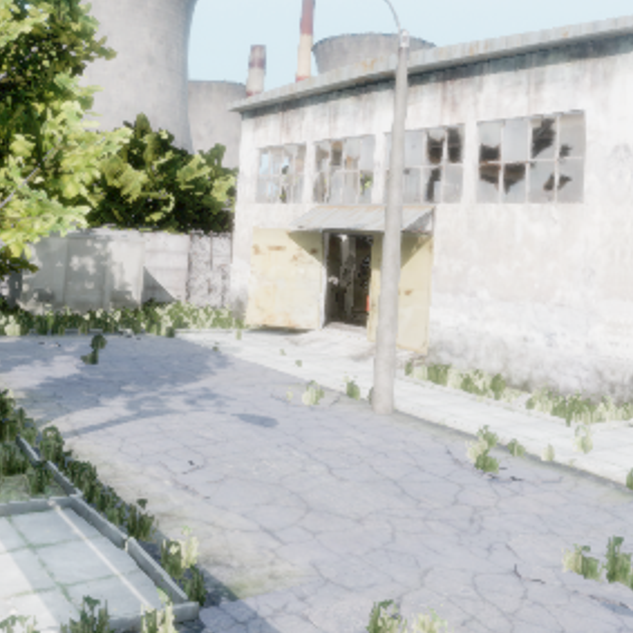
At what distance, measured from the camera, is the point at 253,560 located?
8.99 m

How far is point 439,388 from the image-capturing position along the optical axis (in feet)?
68.5

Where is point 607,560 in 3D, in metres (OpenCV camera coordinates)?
(3.61, 2.95, 10.35)

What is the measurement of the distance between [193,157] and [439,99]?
21070mm

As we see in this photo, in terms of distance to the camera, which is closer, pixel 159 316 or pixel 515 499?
pixel 515 499

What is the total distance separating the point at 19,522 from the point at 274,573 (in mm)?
3261

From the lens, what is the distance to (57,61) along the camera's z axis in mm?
9887

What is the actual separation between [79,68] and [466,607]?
8.71 meters

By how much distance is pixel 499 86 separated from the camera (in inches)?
872

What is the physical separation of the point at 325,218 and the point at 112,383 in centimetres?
1209

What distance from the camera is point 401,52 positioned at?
1660cm

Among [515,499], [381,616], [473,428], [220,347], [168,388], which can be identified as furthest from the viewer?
[220,347]

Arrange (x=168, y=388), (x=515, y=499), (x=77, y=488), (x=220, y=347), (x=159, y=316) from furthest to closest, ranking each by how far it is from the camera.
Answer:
(x=159, y=316)
(x=220, y=347)
(x=168, y=388)
(x=515, y=499)
(x=77, y=488)

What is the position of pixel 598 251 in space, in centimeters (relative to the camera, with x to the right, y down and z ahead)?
(739, -192, 2011)

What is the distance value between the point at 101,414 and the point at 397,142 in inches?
354

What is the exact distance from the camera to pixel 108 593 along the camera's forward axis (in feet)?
25.5

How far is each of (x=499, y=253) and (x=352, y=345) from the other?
21.5 feet

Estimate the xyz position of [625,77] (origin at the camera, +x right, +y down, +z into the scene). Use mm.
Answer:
(8095, -6459, 19241)

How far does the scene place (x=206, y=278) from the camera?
38.2 meters

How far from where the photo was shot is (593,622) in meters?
8.61

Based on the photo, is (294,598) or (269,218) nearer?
(294,598)

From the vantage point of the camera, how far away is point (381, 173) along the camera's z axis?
26221 mm

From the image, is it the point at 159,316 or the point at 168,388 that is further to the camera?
the point at 159,316
